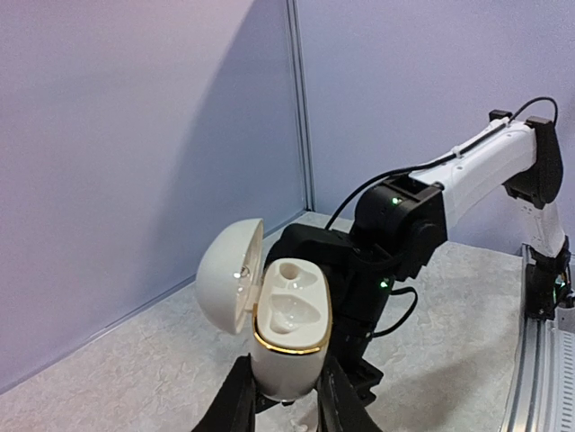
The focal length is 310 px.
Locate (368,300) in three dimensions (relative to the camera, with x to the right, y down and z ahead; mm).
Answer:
(77, 81, 266)

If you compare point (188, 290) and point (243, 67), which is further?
point (243, 67)

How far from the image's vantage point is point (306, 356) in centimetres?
7.3

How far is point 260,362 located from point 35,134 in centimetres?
59.2

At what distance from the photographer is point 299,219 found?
100.9 centimetres

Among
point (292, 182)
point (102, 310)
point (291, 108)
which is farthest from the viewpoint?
point (292, 182)

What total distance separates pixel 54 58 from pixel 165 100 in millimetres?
270

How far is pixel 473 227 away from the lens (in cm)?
76.4

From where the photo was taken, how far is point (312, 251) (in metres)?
0.242

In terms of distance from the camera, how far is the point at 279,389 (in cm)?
7.9

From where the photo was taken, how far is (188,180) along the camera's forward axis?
2.331ft

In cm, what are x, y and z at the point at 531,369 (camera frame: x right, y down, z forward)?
(40.7, 26.0, 34.4)

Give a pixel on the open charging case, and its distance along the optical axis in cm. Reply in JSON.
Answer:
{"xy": [287, 332], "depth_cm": 7.8}

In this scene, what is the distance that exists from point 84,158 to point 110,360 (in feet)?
1.298

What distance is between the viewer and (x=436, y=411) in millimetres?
336

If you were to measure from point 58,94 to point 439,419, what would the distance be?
32.57 inches

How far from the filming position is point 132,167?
0.593 metres
